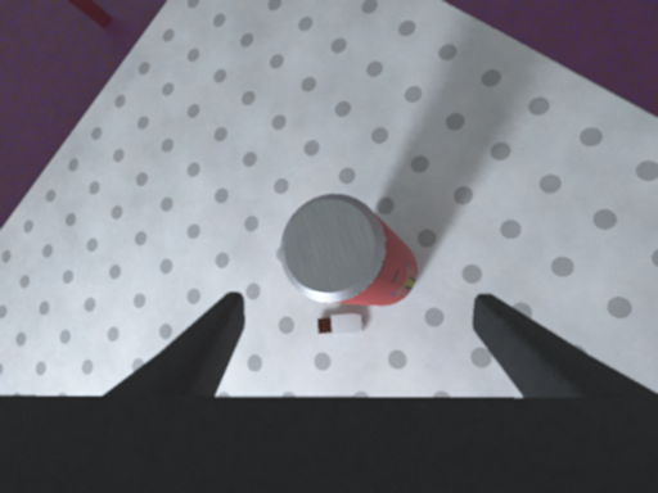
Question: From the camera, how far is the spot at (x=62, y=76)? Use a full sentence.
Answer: The scene depth at the spot at (x=62, y=76) is 1599 mm.

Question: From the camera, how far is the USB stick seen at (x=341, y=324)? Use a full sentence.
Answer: The scene depth at the USB stick seen at (x=341, y=324) is 326 mm.

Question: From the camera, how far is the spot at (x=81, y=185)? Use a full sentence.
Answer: The scene depth at the spot at (x=81, y=185) is 440 mm.

